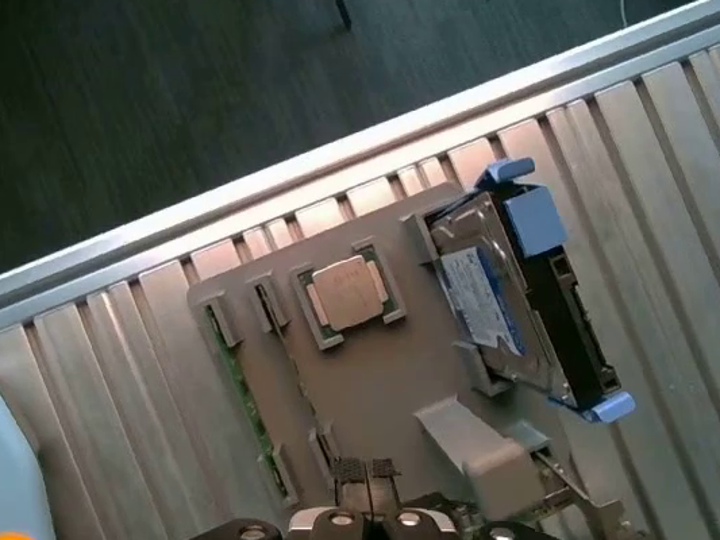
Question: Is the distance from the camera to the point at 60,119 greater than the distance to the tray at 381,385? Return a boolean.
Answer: true

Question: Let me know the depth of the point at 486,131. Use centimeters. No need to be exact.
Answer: about 39 centimeters

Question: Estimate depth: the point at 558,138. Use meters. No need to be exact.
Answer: about 0.40 meters

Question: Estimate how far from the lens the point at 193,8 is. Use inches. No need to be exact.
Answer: about 48 inches

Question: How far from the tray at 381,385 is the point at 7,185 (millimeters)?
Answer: about 1171 millimeters

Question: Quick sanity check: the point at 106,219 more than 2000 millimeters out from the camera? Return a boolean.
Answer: false

